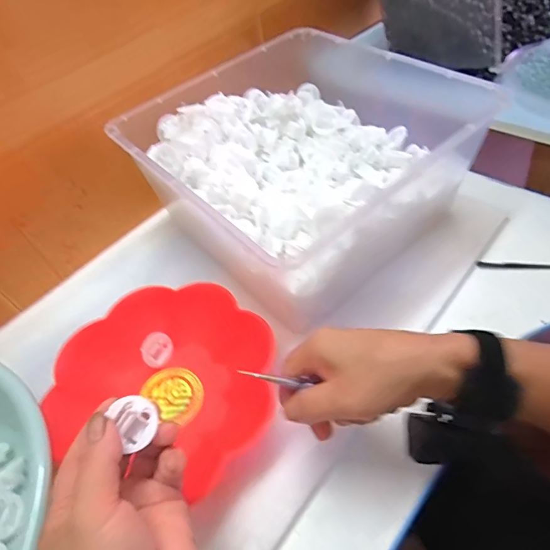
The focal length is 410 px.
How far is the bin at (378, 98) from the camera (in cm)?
45.9
